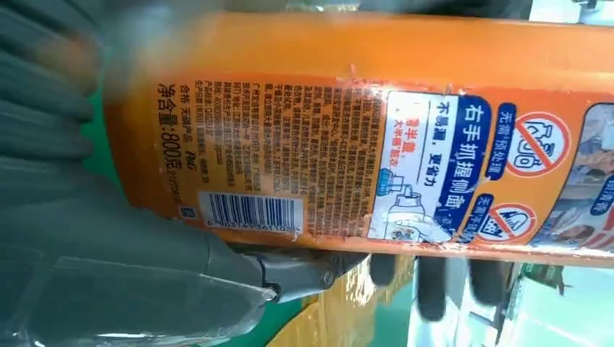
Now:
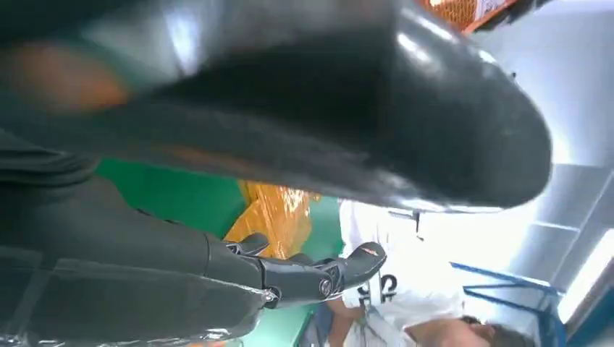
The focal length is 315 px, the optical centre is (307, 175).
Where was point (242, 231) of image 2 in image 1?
[289, 339]
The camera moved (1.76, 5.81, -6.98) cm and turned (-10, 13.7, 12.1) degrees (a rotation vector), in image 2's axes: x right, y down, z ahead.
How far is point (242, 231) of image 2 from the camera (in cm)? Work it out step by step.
Match in image 1: (289, 339)
Lens distortion: small
Corrected for the turn = (289, 339) rotated by (10, -13.7, -12.1) degrees = (244, 286)
Shift in y = 286 - 231 = 55 px
Pixels from centre = 286 - 175 = 111 px
Depth = (focal length * move down - pixels from centre * move ahead) / shift = (315 * 5.81 - 111 * (-6.98)) / 55 = (1830.15 - (-774.78)) / 55 = 2604.93 / 55 = 47.4 cm
